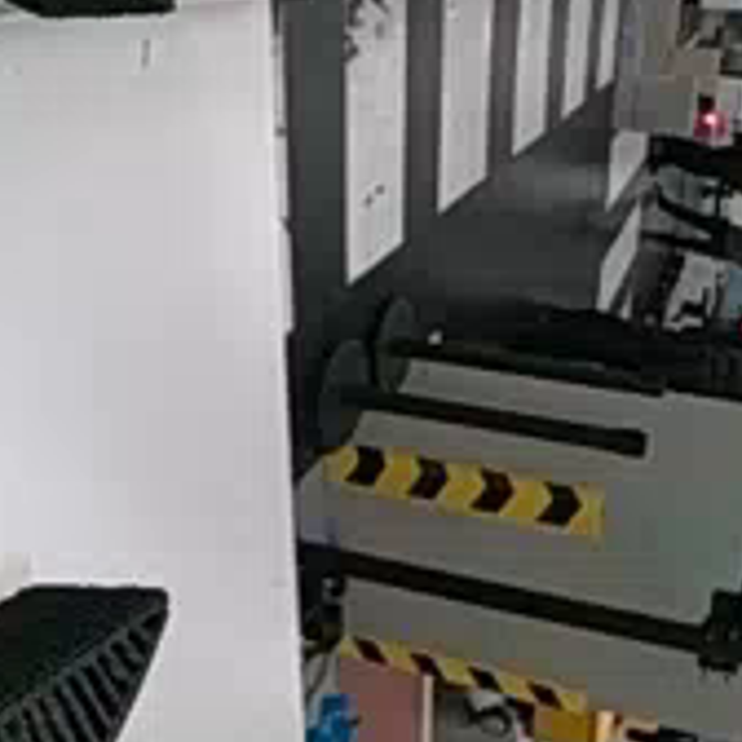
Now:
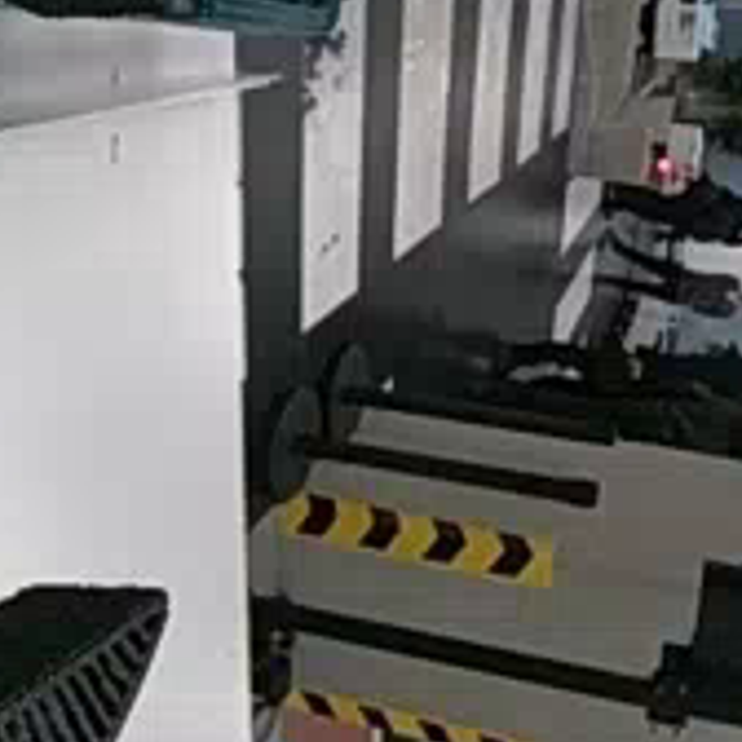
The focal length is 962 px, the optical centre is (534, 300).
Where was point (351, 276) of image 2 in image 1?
[396, 226]
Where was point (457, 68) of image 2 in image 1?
[500, 17]
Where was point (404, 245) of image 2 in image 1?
[449, 196]
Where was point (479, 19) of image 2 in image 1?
out of view
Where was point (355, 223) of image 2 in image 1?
[399, 173]
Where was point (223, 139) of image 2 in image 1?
[259, 56]
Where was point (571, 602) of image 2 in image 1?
[621, 551]
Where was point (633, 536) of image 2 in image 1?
[683, 485]
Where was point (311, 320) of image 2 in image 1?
[356, 271]
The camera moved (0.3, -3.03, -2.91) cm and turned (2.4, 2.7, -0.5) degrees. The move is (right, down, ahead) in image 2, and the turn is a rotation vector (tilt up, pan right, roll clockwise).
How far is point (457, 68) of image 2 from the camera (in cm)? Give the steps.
Same point in image 1: (500, 17)
Lens distortion: small
Without the rotation = (500, 17) rotated by (-2.4, -2.7, 0.5) degrees = (457, 59)
Disparity in y = 59 - 68 = -9 px, too small to triangulate
Depth by eye: about 376.5 cm
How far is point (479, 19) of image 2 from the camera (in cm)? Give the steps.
Same point in image 1: out of view, so can't triangulate
Depth by eye: about 398.5 cm
